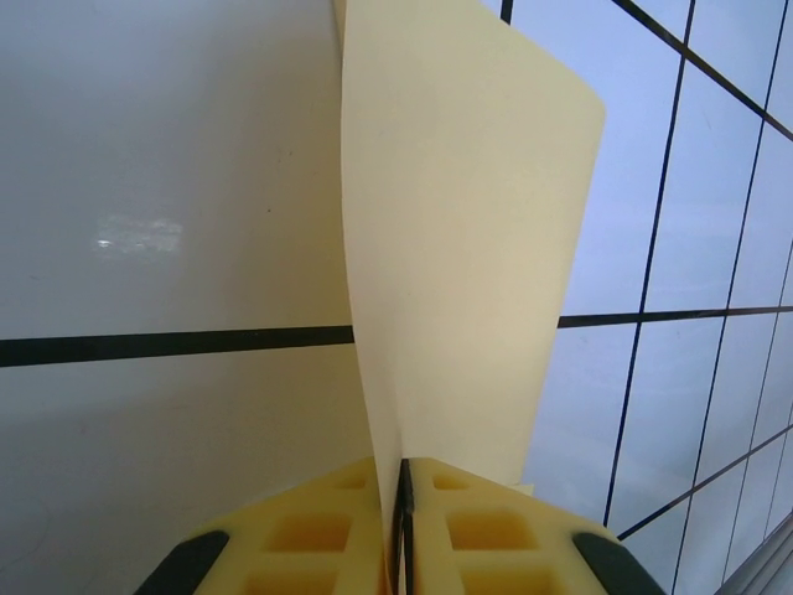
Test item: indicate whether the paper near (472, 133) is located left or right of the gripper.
right
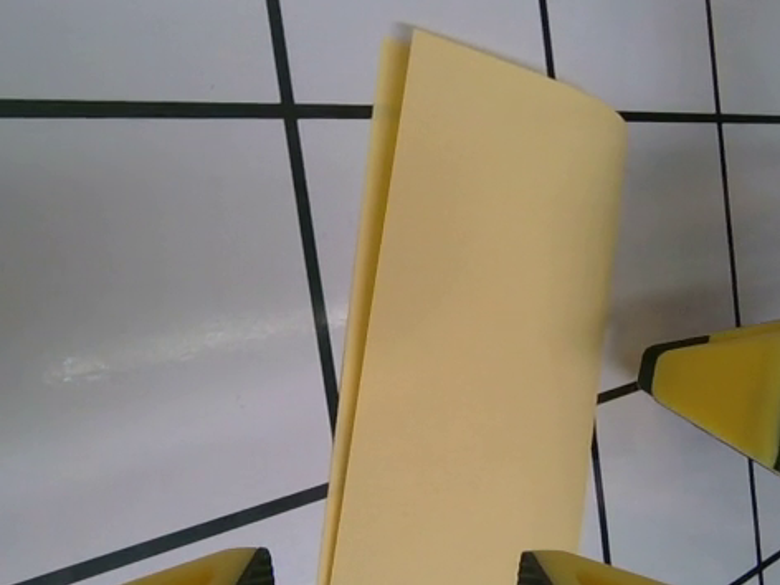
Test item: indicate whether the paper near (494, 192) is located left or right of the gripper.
right
